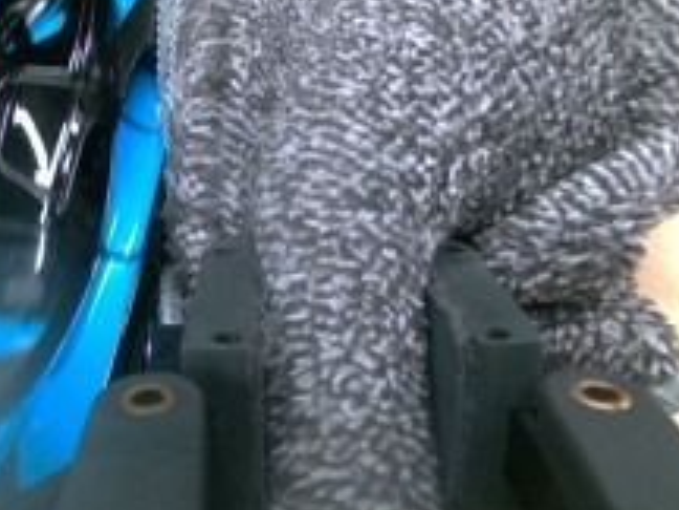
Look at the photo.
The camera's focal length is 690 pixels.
Question: Determine the distance from the cloth seen at (441, 73) to the spot at (64, 29). (in cm) Just the number.
Answer: 7.0

Question: Find the depth of the cloth seen at (441, 73). (in cm) Just the number.
Answer: 8.7

Question: What is the distance between the camera and the spot at (523, 385)? (in cm) Just the number.
Answer: 7.3

Question: What's the distance from my viewpoint to the spot at (64, 29)? (in cm) Just the number.
Answer: 11.6

Question: Tell me the distance from the camera to the spot at (224, 259). (in cm) Just the number.
Answer: 8.5

Question: How far back from the lens is the spot at (410, 464)? (in cm) Just the number.
Answer: 7.6

Question: Can you tell how far the spot at (306, 77) is from the camera? (in cm) Just the number.
Answer: 8.9

